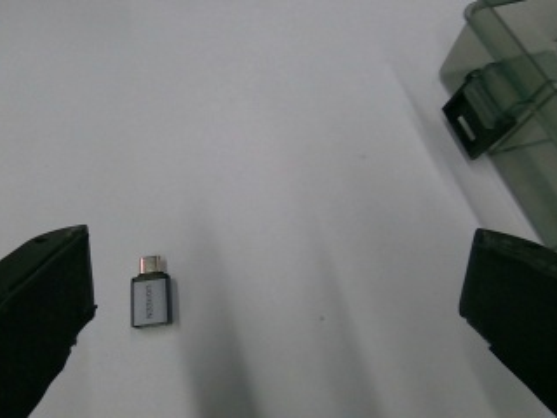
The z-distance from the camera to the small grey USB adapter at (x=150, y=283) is 14.3 cm.
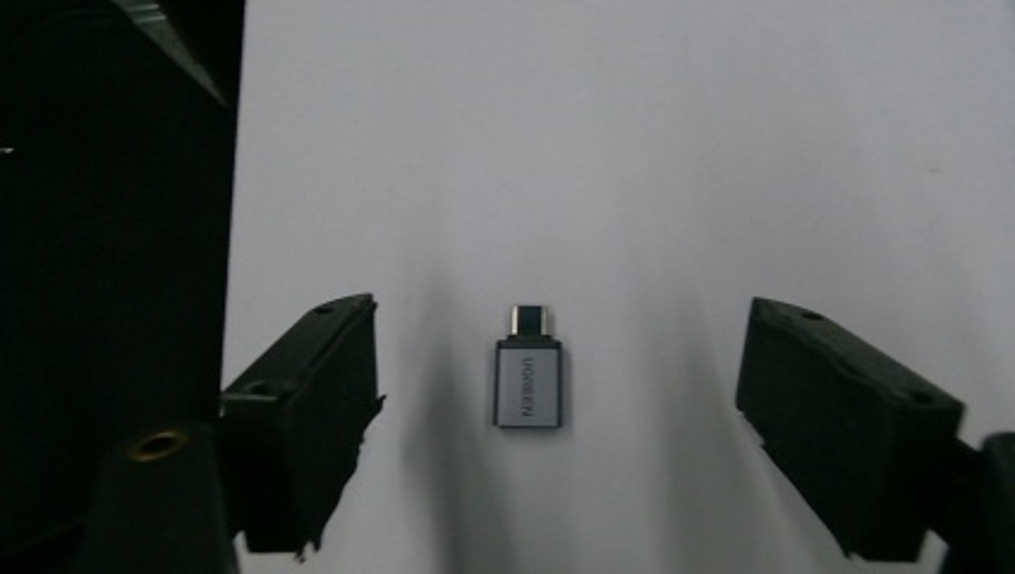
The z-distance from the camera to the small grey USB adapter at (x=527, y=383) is 11.1 cm.
